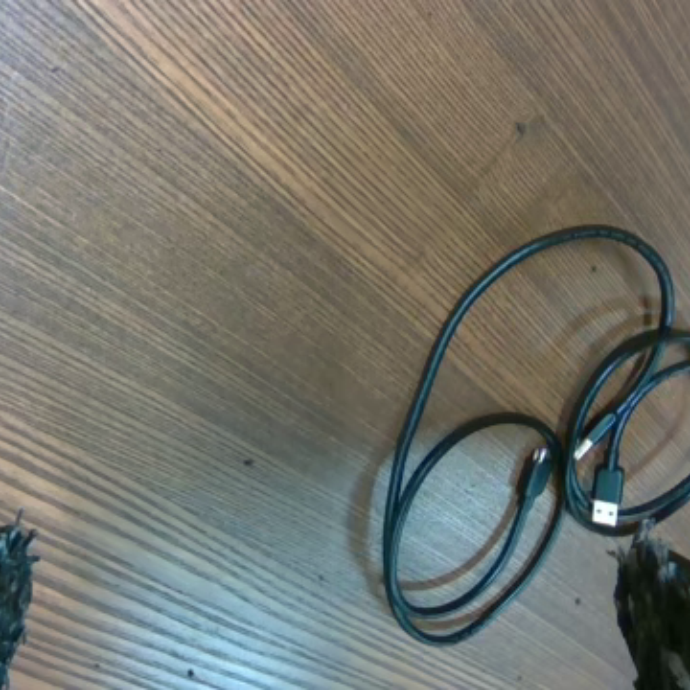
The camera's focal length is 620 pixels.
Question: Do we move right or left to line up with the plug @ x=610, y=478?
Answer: right

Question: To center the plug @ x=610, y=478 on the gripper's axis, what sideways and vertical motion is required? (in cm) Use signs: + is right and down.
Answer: [15.5, 14.5]

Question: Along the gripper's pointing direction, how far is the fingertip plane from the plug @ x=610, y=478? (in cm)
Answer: 20.7

